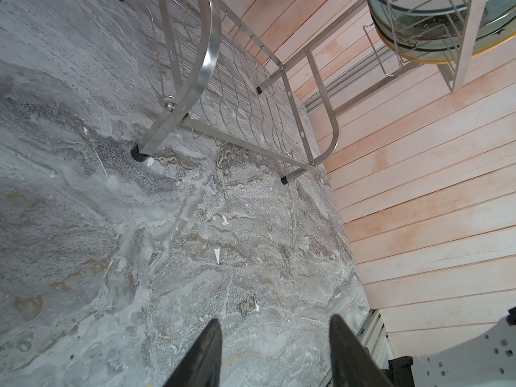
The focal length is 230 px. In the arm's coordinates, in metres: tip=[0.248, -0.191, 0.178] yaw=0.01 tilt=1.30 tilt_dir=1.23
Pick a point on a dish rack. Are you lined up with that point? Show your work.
Dish rack: pixel (211, 53)
Spot straight below the gripper: (114, 355)
Gap right in the picture ≈ -0.056 m, ignoring height (the point only appears right of the landing spot because of the viewpoint)
Gap up in the picture ≈ 0.179 m
Picture right, in the arm's axes = (cos(yaw), sin(yaw)) = (cos(0.01), sin(0.01)) = (1.000, 0.010)
Picture up, in the arm's axes = (-sin(yaw), cos(yaw)) = (-0.010, 1.000)
Move = gap right × picture right + gap up × picture up = -0.056 × (1.000, 0.010) + 0.179 × (-0.010, 1.000) = (-0.058, 0.178) m
Goal = tip + move = (0.248, -0.191) + (-0.058, 0.178) = (0.190, -0.013) m
Distance to move = √((-0.058)² + 0.178²) = 0.187 m
Lined up (within 0.02 m)? 0.187 ≥ 0.02, so no
